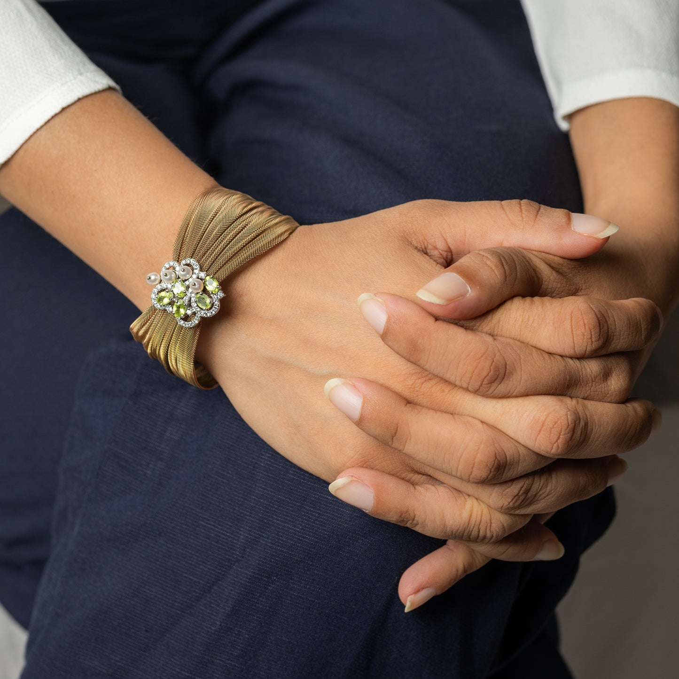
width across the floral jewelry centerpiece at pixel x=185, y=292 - 0.9 inches
